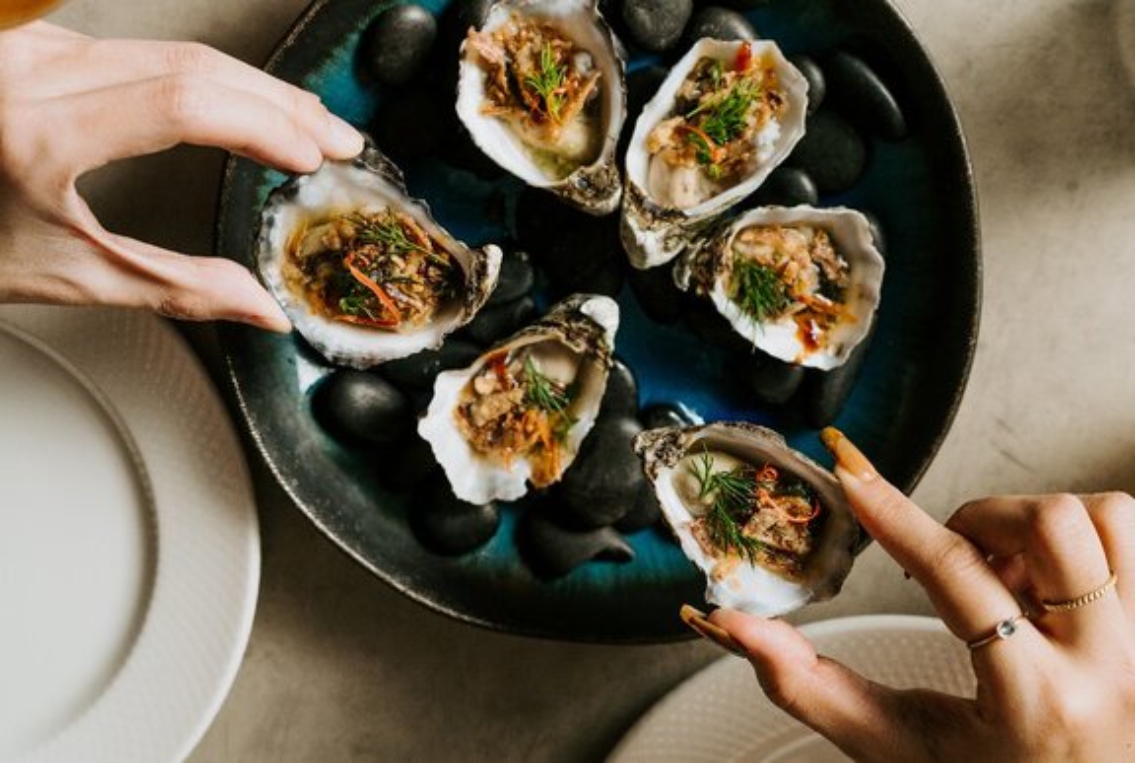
How much is the width of the oyster held in fingers at <751, 515>? [inches]
-> 2 in
I need to know which is larger in reality, the oyster held in fingers at <751, 515> or the smooth black stone at <566, 545>.
Options: the oyster held in fingers | the smooth black stone
-> the oyster held in fingers
Longest side of the dill sprig at <548, 81> — how long? [inches]
-> 1 in
what is distance of the dill sprig at <548, 81> to the camera
Options: 23 in | 36 in
-> 23 in
how wide would u say the smooth black stone at <566, 545> is
[inches]
-> 1 in
